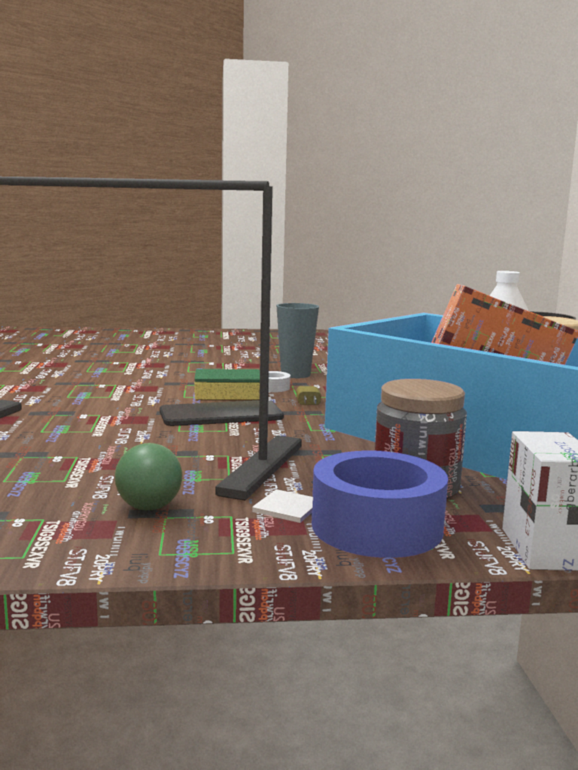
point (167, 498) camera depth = 61.3 cm.
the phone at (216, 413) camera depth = 89.4 cm.
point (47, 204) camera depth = 351.5 cm.
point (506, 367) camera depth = 70.3 cm.
